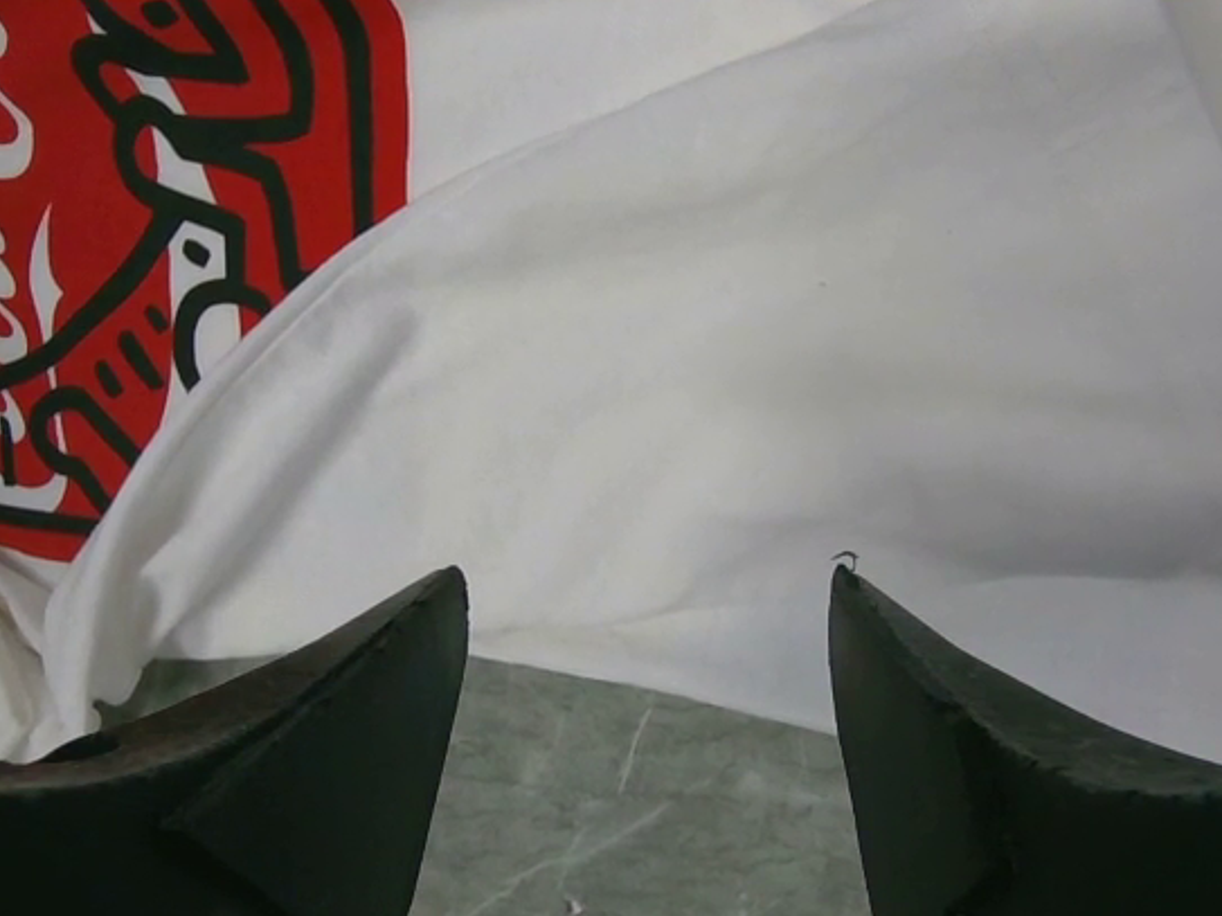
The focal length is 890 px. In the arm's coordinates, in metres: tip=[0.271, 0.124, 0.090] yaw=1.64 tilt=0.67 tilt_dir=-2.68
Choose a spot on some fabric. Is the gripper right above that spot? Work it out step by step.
Fabric: pixel (944, 264)
Where the gripper would land: (751, 479)
Offset right in the image ≈ 0.043 m
Offset up in the image ≈ 0.053 m
Image right, in the arm's axes = (cos(yaw), sin(yaw)) = (cos(1.64), sin(1.64)) = (-0.069, 0.998)
Image up, in the arm's axes = (-sin(yaw), cos(yaw)) = (-0.998, -0.069)
Move = offset right × image right + offset up × image up = 0.043 × (-0.069, 0.998) + 0.053 × (-0.998, -0.069) = (-0.056, 0.039) m
New position = tip + move = (0.271, 0.124) + (-0.056, 0.039) = (0.215, 0.163) m
Length of the move = √((-0.056)² + 0.039²) = 0.068 m
Lined up (within 0.02 m)? 0.068 ≥ 0.02, so no
